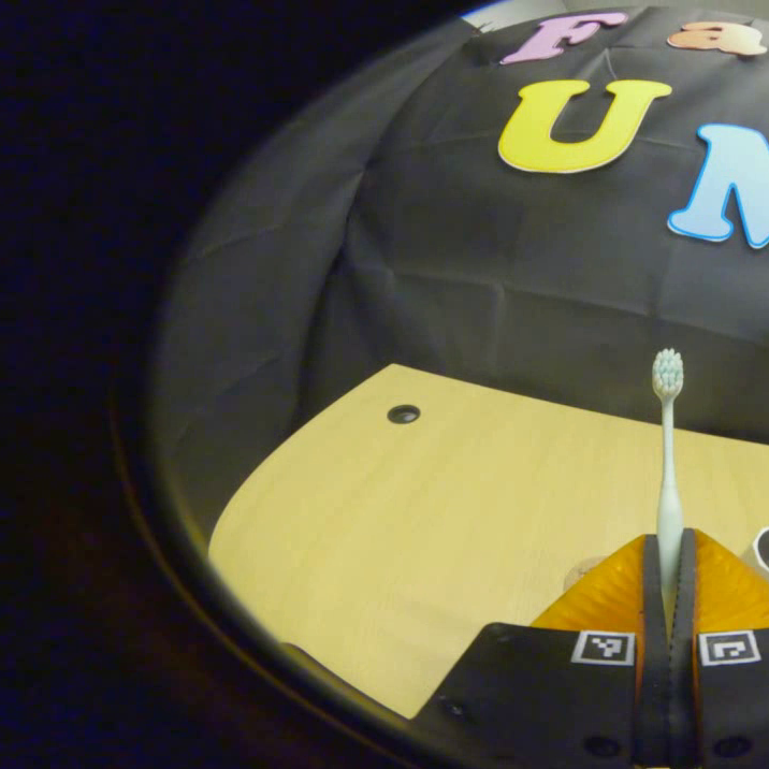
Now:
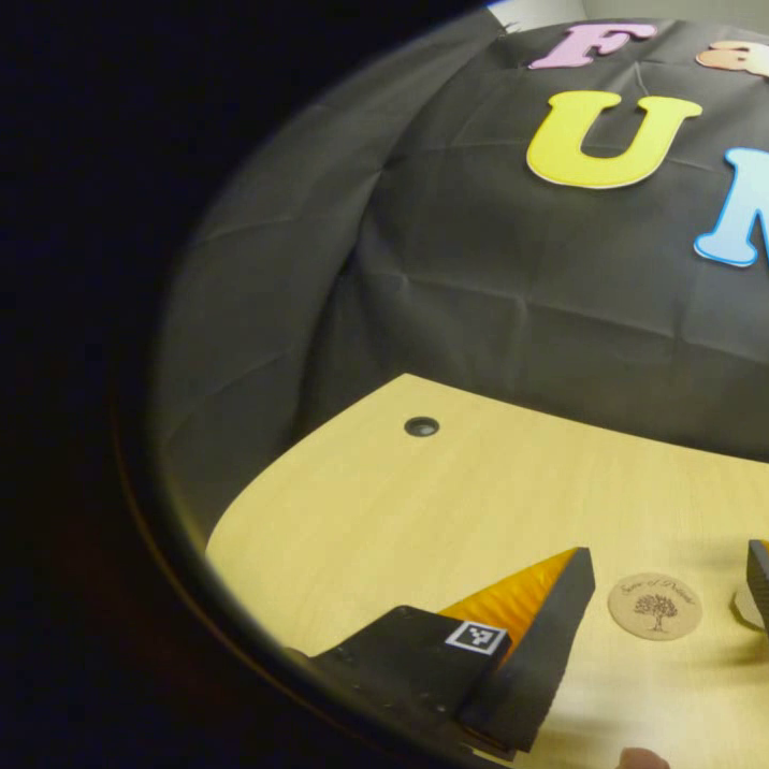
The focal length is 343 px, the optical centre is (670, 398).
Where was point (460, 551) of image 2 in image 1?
[433, 532]
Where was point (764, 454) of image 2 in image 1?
[747, 434]
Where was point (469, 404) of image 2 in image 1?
[451, 390]
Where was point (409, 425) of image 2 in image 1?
[393, 413]
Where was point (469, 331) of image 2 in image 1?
[452, 320]
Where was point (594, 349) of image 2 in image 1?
[572, 331]
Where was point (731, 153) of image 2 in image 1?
[704, 129]
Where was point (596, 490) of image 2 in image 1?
[569, 471]
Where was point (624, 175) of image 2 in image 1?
[594, 158]
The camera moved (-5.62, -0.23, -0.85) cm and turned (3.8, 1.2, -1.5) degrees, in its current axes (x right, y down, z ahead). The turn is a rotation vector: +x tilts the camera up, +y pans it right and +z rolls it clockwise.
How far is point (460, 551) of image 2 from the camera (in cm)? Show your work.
Match in image 1: (433, 532)
Lens distortion: too large to triangulate
Depth by eye: about 29.6 cm
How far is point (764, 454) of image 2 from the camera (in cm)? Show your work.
Match in image 1: (747, 434)
Lens distortion: too large to triangulate
Depth by eye: about 82.6 cm
